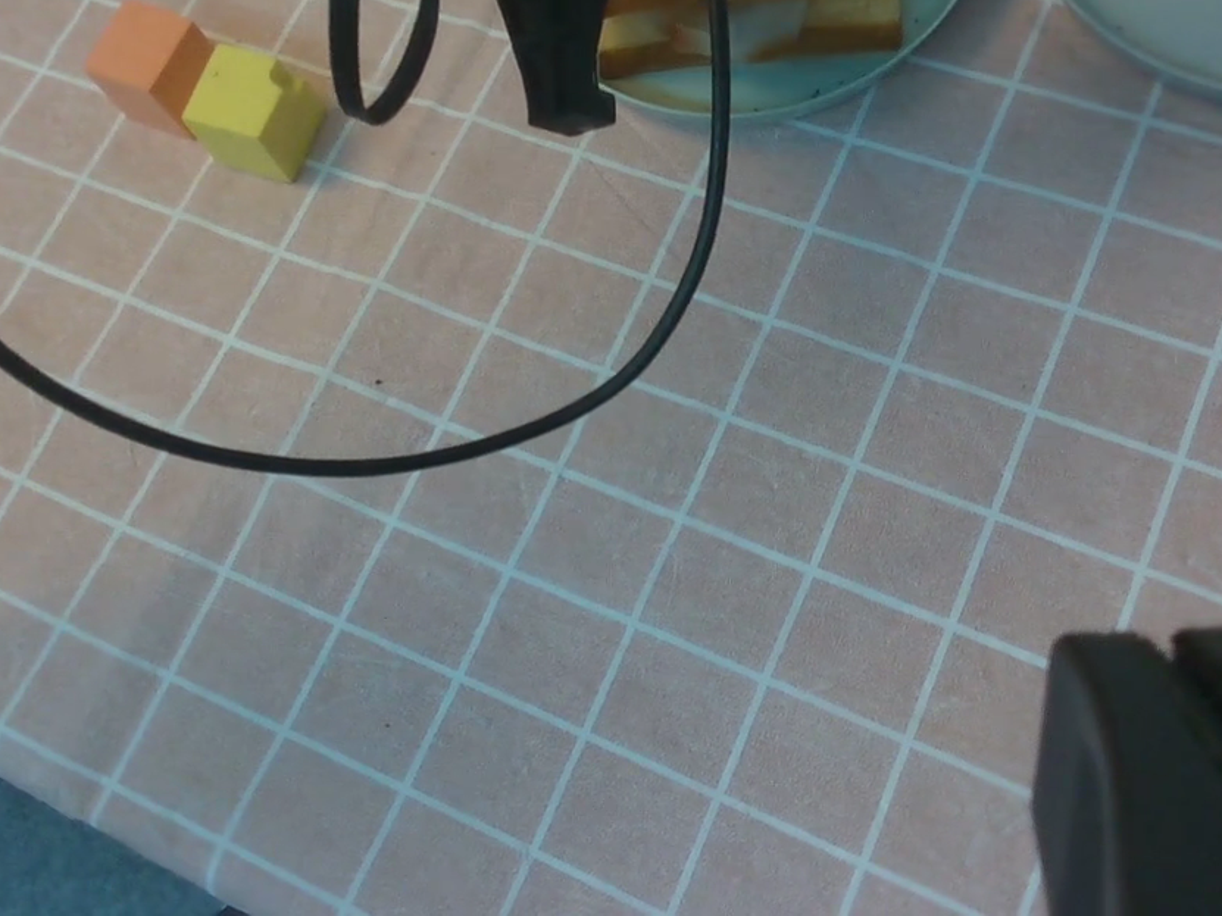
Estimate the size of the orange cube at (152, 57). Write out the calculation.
Real span ≈ 4.6 cm
Edge pixels: (132, 119), (168, 10)
Span in pixels = √((168 - 132)² + (119 - 10)²) = 115 px
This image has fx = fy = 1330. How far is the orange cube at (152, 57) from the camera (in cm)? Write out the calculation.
Depth = focal length × real span / span in pixels = 1330 × 4.6 / 115 = 53.2 cm
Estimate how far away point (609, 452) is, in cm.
47.2
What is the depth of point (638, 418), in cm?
47.5
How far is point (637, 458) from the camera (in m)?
0.470
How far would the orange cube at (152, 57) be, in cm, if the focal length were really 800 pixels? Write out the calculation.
Depth = focal length × real span / span in pixels = 800 × 4.6 / 115 = 32.0 cm
